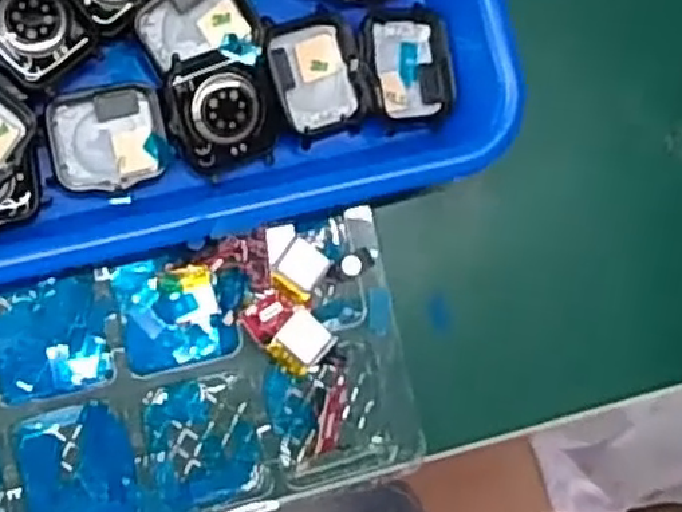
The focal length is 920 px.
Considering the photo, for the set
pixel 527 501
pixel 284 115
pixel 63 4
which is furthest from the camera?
pixel 527 501

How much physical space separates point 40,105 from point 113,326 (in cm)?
8.6

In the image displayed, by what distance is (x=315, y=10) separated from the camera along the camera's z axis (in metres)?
0.347

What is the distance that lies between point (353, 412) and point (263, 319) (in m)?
0.053

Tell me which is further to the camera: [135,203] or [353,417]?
[353,417]

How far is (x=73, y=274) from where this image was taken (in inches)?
12.92

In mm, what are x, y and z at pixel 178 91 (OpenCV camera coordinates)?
(-57, -58, 320)

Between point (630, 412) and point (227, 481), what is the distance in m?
0.562

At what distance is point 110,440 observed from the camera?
336mm

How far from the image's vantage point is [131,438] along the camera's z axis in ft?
1.110

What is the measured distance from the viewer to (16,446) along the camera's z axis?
322mm

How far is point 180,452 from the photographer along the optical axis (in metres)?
0.344

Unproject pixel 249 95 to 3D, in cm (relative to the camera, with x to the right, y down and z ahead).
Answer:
(-3.3, -5.7, 32.9)

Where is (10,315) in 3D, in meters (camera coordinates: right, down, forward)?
(-0.122, 0.022, 0.325)

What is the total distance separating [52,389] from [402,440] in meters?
0.135

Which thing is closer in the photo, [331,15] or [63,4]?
[63,4]

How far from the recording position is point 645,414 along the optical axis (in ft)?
2.735

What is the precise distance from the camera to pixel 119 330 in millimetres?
338

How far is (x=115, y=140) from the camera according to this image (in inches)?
12.80

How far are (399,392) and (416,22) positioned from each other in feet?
0.460

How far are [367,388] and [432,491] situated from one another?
1.645ft

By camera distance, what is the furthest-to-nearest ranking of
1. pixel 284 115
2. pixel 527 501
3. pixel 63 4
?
1. pixel 527 501
2. pixel 284 115
3. pixel 63 4
